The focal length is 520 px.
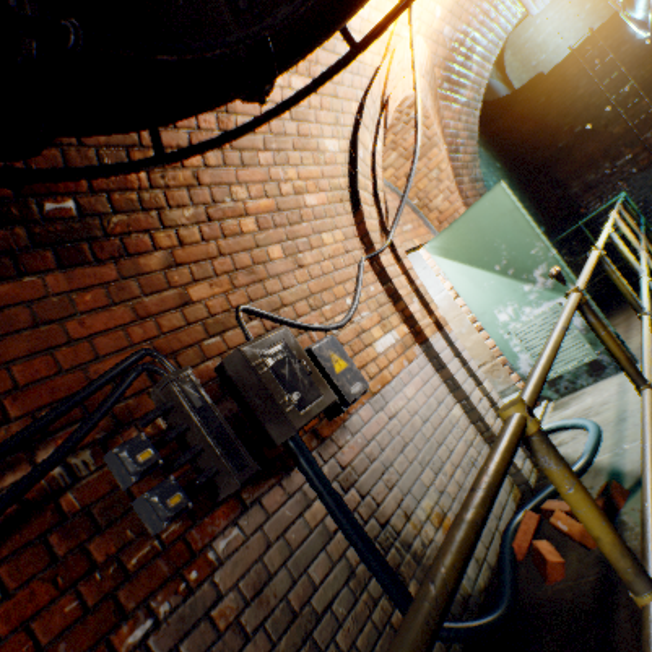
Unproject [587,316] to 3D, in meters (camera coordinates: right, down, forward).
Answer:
(1.11, -0.04, 2.18)

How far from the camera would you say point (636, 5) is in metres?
5.26

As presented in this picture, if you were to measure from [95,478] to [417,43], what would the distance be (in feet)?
14.4

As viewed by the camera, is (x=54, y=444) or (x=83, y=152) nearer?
(x=54, y=444)

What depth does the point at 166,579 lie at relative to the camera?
185cm

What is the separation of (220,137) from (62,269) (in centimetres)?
80

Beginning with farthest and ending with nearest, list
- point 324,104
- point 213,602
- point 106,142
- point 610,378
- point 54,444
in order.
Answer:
1. point 610,378
2. point 324,104
3. point 106,142
4. point 213,602
5. point 54,444

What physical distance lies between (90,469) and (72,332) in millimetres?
520

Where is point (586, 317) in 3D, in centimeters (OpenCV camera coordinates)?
(112, -3, 219)

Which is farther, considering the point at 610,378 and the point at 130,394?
the point at 610,378

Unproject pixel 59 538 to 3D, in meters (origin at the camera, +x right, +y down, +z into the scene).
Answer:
(-0.85, 0.68, 1.68)

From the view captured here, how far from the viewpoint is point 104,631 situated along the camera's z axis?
1642 millimetres

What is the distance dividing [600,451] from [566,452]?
37 centimetres

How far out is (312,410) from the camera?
2.44m

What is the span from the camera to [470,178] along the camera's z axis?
22.5 feet

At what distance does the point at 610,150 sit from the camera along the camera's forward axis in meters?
10.2

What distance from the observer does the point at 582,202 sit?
1067 cm

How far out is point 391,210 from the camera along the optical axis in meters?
5.41

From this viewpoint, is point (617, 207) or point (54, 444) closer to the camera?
point (54, 444)

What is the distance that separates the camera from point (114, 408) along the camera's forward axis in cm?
201

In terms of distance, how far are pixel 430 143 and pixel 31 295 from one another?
4515mm

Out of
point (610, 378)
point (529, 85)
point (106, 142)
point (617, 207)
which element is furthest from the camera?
point (529, 85)

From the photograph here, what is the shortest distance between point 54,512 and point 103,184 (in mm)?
1315
